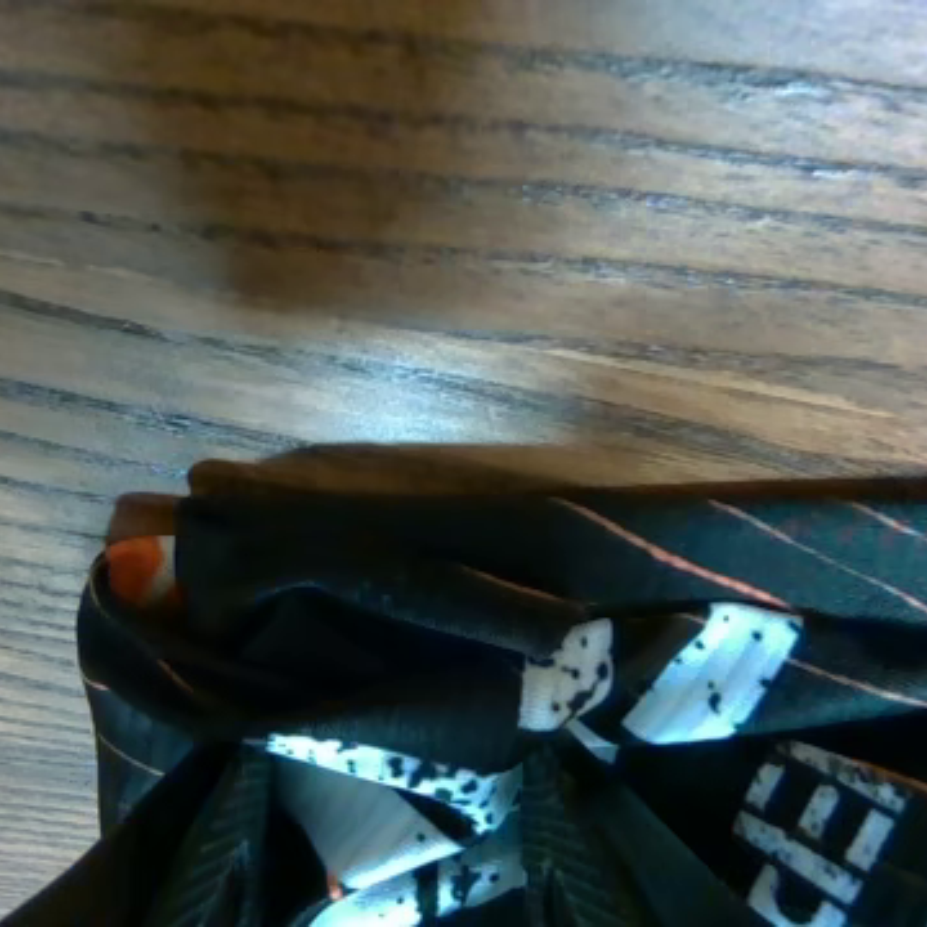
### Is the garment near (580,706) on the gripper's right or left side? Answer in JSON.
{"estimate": "right"}

